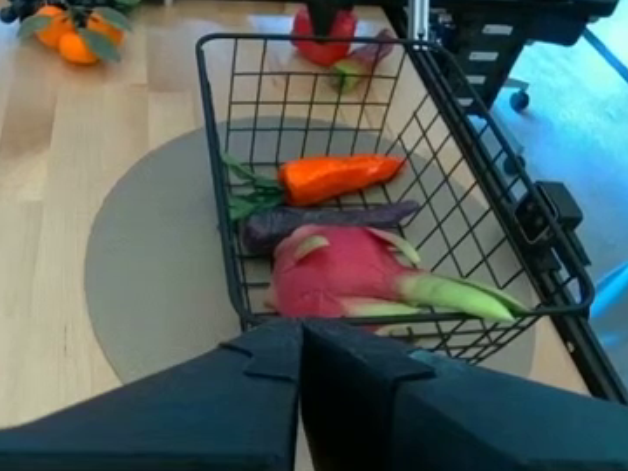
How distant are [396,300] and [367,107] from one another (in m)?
0.351

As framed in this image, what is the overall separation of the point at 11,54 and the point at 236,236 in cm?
34.1

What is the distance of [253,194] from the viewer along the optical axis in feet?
1.688

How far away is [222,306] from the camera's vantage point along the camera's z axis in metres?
0.439

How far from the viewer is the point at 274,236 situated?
17.52 inches

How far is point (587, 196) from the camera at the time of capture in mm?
2001

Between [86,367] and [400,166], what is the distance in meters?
0.341

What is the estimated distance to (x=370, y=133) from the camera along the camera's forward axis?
0.619 m

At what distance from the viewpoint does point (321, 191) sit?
1.662ft

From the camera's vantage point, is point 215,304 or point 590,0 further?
point 590,0

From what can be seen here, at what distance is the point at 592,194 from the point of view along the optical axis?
201.5 centimetres

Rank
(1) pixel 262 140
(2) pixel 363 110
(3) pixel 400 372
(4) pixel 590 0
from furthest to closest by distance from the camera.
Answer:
(4) pixel 590 0 > (2) pixel 363 110 > (1) pixel 262 140 > (3) pixel 400 372

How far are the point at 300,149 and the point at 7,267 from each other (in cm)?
29.9

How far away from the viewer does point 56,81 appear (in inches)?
22.30

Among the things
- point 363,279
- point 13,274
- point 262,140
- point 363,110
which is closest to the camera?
point 363,279

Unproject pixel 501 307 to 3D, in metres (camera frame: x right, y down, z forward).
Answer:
(0.097, 0.038, 0.310)

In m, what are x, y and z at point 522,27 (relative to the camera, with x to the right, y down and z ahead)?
(0.320, -0.325, 0.928)

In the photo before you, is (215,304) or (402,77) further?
(402,77)

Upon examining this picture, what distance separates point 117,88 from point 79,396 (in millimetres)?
344

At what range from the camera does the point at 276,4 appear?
758 mm

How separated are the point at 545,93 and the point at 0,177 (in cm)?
230.9

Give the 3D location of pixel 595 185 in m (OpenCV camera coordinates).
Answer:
(0.948, -0.168, 2.047)
